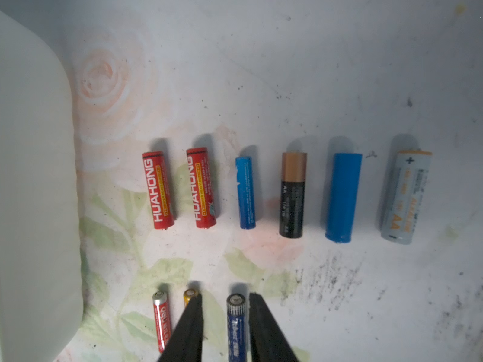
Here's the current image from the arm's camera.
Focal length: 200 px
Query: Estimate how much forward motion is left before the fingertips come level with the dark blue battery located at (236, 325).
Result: 2.2 cm
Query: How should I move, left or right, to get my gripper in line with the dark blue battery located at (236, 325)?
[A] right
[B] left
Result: [A]
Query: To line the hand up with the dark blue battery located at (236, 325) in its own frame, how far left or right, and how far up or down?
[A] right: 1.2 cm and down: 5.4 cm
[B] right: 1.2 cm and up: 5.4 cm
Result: [A]
